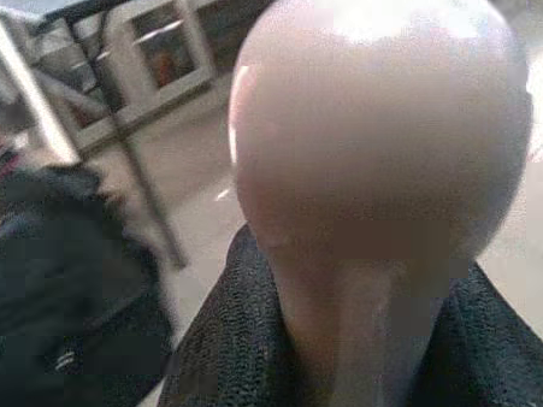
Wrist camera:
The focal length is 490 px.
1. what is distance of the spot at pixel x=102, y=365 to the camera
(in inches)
approx. 35.4 inches
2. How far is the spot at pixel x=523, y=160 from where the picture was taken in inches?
approx. 2.3 inches
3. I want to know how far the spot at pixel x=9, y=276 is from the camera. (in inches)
approx. 37.0 inches
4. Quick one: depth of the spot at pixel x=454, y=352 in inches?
approx. 2.5 inches
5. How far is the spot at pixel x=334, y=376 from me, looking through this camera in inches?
approx. 2.5 inches
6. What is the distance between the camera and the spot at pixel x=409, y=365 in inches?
approx. 2.5 inches
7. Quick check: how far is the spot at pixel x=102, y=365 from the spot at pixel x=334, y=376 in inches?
approx. 36.6 inches
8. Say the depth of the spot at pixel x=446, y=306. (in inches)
approx. 2.6 inches
